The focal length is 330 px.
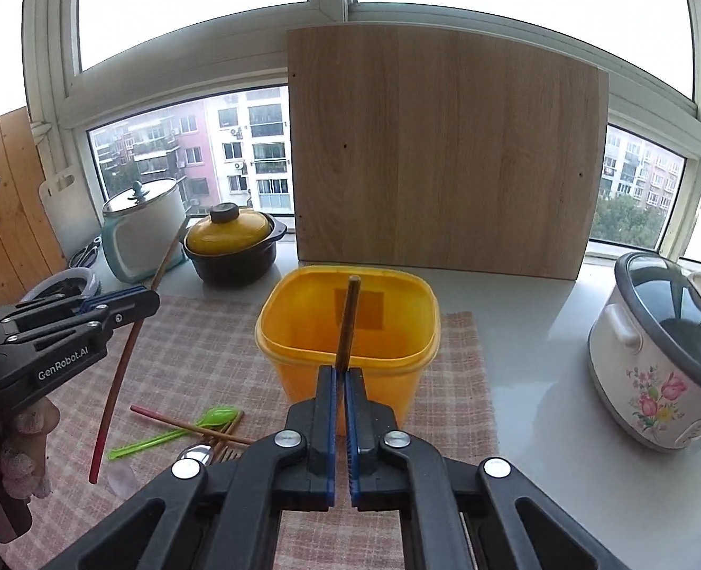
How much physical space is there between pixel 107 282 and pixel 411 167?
2.088 feet

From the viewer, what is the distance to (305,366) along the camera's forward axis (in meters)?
0.23

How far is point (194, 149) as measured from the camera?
62.5cm

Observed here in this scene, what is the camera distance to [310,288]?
32.2cm

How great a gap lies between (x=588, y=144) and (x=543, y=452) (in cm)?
48.8

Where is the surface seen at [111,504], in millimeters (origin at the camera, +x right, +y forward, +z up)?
(-252, 215, -236)

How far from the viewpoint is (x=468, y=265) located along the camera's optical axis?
558 mm

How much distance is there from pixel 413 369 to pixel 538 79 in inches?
19.41

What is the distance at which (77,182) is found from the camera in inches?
23.33

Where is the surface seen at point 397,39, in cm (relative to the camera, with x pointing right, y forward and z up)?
(7.6, 38.5, 36.9)

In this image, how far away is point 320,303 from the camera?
33.4 centimetres

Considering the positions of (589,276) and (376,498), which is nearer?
(376,498)

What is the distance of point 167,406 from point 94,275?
39.9cm

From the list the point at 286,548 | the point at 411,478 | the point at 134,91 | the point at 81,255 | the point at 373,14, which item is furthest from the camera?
the point at 81,255

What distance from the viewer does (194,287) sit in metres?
0.53

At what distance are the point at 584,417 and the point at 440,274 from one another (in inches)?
13.38

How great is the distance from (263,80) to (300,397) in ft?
1.74

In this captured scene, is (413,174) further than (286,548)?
Yes

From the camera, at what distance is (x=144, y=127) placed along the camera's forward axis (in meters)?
0.59

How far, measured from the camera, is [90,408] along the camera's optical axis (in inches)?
12.22

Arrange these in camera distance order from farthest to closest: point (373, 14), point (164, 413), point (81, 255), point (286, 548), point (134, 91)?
point (81, 255) → point (134, 91) → point (373, 14) → point (164, 413) → point (286, 548)

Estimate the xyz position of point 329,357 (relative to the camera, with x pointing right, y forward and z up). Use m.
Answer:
(-0.015, 0.223, -0.050)

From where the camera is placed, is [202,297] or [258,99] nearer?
[202,297]
